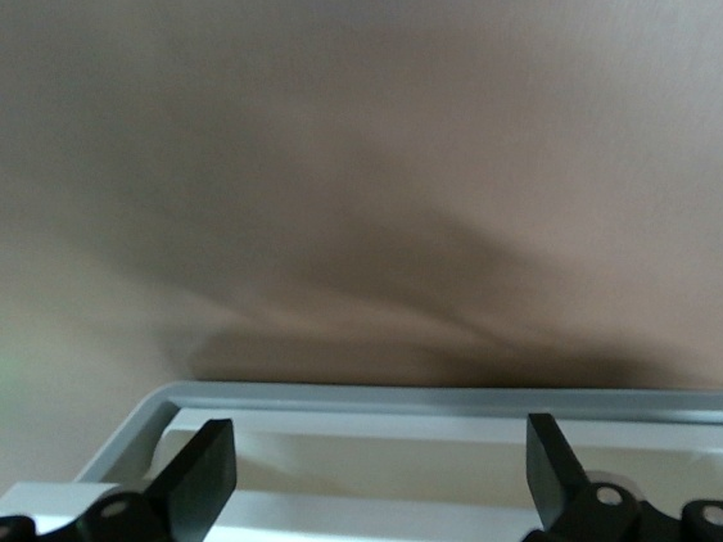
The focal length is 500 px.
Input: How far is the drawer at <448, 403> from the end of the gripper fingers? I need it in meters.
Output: About 0.051 m
